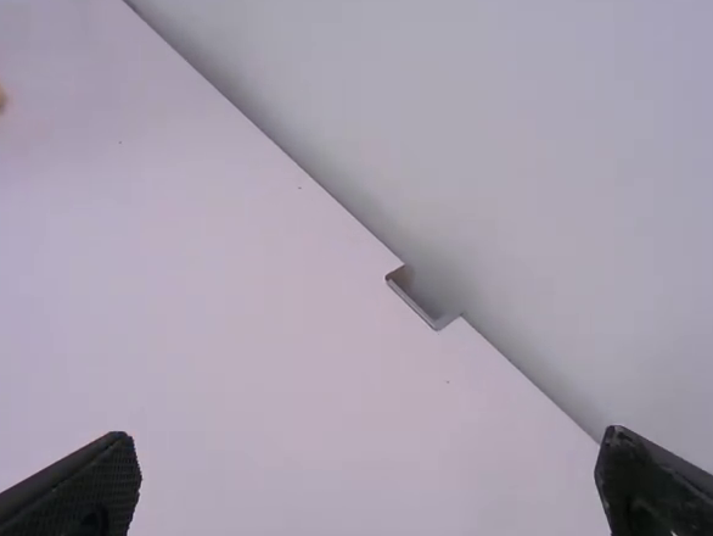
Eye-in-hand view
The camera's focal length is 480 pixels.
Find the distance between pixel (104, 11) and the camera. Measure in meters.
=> about 0.600m
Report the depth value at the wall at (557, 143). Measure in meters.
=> about 0.309m
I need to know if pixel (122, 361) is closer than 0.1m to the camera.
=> no
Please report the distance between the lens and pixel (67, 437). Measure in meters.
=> about 0.263m
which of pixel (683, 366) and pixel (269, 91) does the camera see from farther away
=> pixel (269, 91)
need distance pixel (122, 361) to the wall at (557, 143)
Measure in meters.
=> about 0.312m
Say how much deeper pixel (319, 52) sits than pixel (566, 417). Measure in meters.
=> about 0.086m
